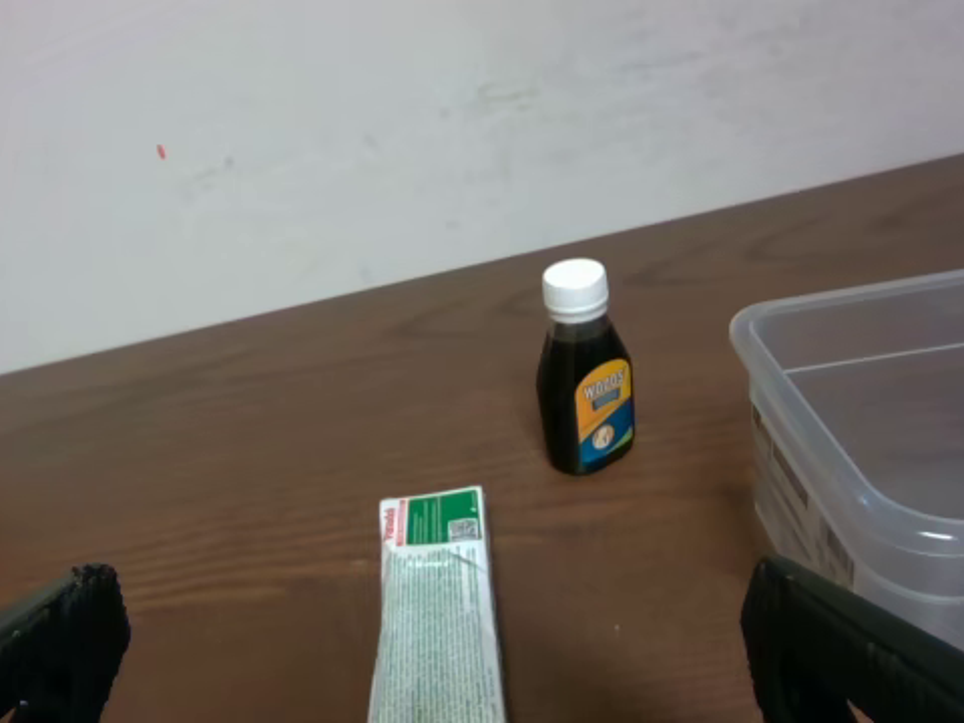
Is the width of the small dark bottle above 1 inch? -> yes
Okay, and how long is the small dark bottle? -> 4.4 inches
Work out how far the container at (902, 368) is from the small dark bottle at (585, 364). -> 5.2 inches
Could you estimate how far the small dark bottle is from the camera? -> 12.4 inches
